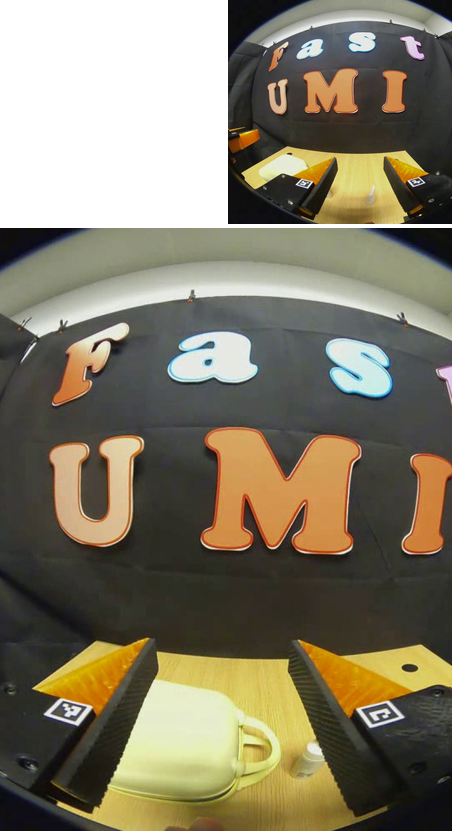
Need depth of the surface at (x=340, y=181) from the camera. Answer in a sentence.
The distance from the camera to the surface at (x=340, y=181) is 16.0 inches.
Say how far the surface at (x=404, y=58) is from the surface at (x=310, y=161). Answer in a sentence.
From the surface at (x=404, y=58) to the surface at (x=310, y=161) it is 41.1 inches.
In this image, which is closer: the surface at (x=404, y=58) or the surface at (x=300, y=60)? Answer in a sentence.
Comparing the surface at (x=404, y=58) with the surface at (x=300, y=60), the nearer to the camera is the surface at (x=404, y=58).
